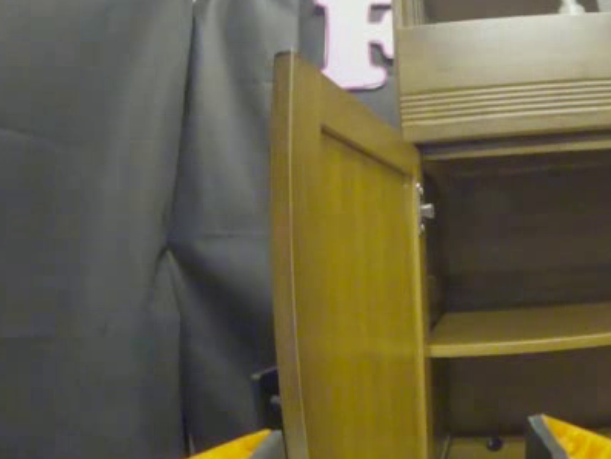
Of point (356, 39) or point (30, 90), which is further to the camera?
point (356, 39)

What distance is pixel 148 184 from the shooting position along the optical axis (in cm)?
113.0

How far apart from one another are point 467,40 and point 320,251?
1.219 ft

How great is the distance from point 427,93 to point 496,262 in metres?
0.39

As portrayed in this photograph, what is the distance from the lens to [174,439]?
0.99 metres

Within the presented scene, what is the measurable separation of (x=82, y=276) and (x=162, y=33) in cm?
79.6

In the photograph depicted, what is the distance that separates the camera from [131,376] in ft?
3.14

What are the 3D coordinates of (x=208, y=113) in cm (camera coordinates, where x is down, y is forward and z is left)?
(-34.4, 126.8, 26.7)

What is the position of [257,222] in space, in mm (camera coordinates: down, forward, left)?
(-17, 1165, 114)

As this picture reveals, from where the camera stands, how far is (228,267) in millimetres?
1154

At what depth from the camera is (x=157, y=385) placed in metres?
1.00

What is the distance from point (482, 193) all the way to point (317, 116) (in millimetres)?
557

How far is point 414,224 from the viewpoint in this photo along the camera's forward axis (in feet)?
1.55

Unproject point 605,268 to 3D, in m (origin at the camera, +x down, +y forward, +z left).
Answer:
(0.084, 0.695, -0.484)

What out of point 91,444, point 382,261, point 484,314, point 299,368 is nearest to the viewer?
point 299,368

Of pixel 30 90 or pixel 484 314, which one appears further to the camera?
pixel 30 90

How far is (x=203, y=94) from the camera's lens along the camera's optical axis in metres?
1.29

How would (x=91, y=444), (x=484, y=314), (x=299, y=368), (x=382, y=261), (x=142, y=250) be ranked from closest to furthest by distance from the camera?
(x=299, y=368) < (x=382, y=261) < (x=484, y=314) < (x=91, y=444) < (x=142, y=250)

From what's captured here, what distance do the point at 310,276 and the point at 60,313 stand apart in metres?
0.80

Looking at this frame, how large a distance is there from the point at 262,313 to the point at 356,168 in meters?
0.85

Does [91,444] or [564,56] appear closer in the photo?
[564,56]

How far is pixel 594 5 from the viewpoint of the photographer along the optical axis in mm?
774

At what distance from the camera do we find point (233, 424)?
1.13 meters
